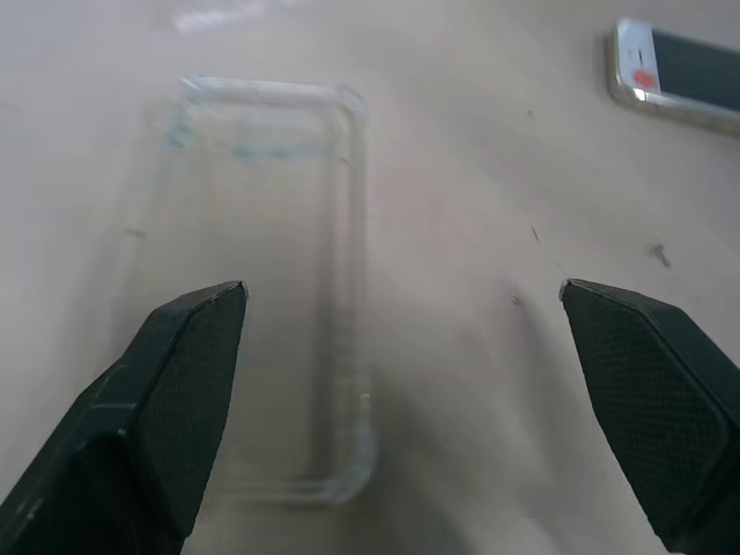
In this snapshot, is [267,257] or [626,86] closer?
[267,257]

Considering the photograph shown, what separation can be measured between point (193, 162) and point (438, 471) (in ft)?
0.36

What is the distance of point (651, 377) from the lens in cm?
6.8

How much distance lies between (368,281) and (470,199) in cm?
4.4

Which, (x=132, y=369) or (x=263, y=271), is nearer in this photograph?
(x=132, y=369)

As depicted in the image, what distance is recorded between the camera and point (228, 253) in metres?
0.13

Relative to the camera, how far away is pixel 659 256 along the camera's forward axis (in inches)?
5.52

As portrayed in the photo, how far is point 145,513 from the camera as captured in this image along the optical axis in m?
0.06

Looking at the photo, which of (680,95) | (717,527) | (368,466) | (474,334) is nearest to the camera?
(717,527)

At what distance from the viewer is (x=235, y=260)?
12.5 centimetres

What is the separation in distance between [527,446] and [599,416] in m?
0.03

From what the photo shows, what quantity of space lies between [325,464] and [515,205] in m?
0.10

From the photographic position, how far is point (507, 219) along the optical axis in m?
0.14

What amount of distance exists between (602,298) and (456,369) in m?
0.04

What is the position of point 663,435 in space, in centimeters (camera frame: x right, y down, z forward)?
(4.2, 2.2, 6.5)

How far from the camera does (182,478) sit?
0.217 feet

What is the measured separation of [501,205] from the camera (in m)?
0.14

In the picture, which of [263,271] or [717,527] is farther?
[263,271]

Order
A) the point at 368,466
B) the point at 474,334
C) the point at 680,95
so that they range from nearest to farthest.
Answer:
the point at 368,466
the point at 474,334
the point at 680,95

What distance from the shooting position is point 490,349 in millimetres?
120

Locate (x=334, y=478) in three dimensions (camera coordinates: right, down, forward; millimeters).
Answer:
(-8, 43, 97)

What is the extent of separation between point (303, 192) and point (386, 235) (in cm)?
2.9

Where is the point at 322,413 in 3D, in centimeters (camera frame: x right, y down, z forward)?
(-1.1, 3.1, 10.5)
